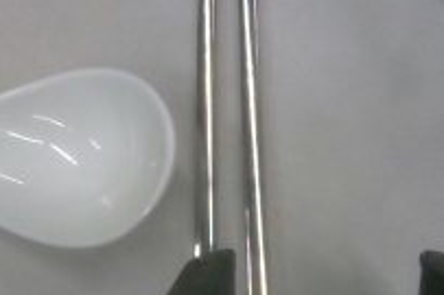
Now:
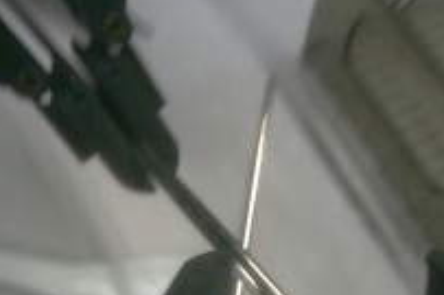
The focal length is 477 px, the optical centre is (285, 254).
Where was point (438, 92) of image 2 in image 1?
out of view
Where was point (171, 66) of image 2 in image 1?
out of view
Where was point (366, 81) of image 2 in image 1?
out of view
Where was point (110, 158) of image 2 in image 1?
moved
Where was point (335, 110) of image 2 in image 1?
out of view
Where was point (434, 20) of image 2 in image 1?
out of view
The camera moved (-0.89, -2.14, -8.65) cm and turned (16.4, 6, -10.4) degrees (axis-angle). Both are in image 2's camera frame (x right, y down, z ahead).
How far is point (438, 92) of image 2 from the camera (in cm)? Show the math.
Same point in image 1: out of view, so can't triangulate
Estimated depth ≈ 18.3 cm
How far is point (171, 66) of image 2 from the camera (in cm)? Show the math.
Same point in image 1: out of view, so can't triangulate
Estimated depth ≈ 25.0 cm
